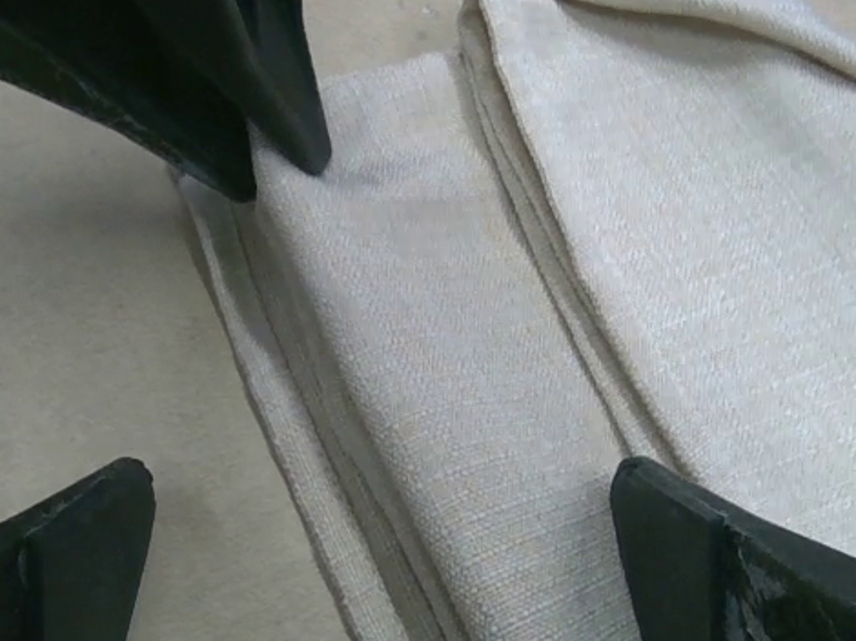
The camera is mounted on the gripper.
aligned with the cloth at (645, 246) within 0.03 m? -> Nope.
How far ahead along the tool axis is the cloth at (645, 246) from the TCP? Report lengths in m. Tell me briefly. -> The cloth at (645, 246): 0.04 m.
